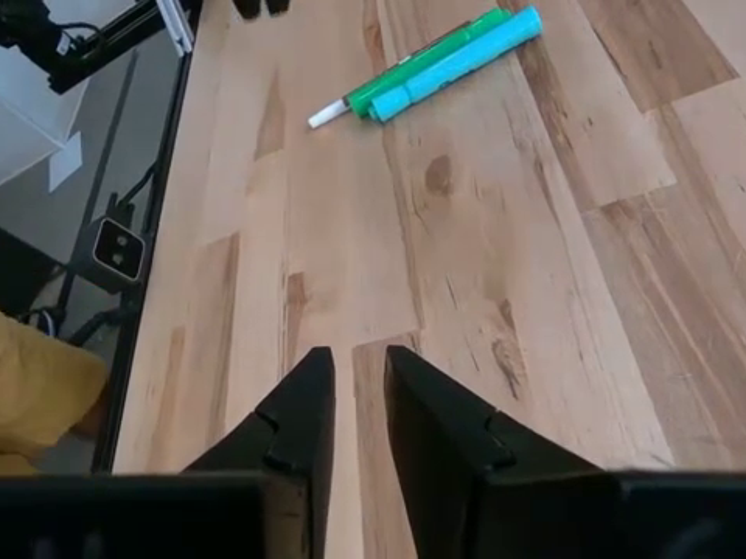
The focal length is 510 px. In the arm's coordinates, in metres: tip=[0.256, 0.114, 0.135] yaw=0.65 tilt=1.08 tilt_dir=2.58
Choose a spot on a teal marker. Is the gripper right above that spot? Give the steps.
Teal marker: at (521, 28)
Where the gripper would land: (530, 493)
Error right in the image ≈ 0.064 m
Error up in the image ≈ 0.271 m
Image right, in the arm's axes = (cos(yaw), sin(yaw)) = (cos(0.65), sin(0.65)) = (0.796, 0.605)
Image up, in the arm's axes = (-sin(yaw), cos(yaw)) = (-0.605, 0.796)
Move = error right * image right + error up * image up = 0.064 * (0.796, 0.605) + 0.271 * (-0.605, 0.796) = (-0.113, 0.254) m
Target = tip + move = (0.256, 0.114) + (-0.113, 0.254) = (0.143, 0.368) m
Length of the move = sqrt((-0.113)^2 + 0.254^2) = 0.278 m
Lined up (within 0.02 m)? 0.278 >= 0.02, so no
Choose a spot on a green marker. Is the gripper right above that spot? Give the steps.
Green marker: at (356, 101)
Where the gripper would land: (530, 493)
Error right in the image ≈ -0.053 m
Error up in the image ≈ 0.273 m
Image right, in the arm's axes = (cos(yaw), sin(yaw)) = (cos(0.65), sin(0.65)) = (0.796, 0.605)
Image up, in the arm's axes = (-sin(yaw), cos(yaw)) = (-0.605, 0.796)
Move = error right * image right + error up * image up = -0.053 * (0.796, 0.605) + 0.273 * (-0.605, 0.796) = (-0.207, 0.185) m
Target = tip + move = (0.256, 0.114) + (-0.207, 0.185) = (0.049, 0.299) m
Length of the move = sqrt((-0.207)^2 + 0.185^2) = 0.278 m
Lined up (within 0.02 m)? 0.278 >= 0.02, so no
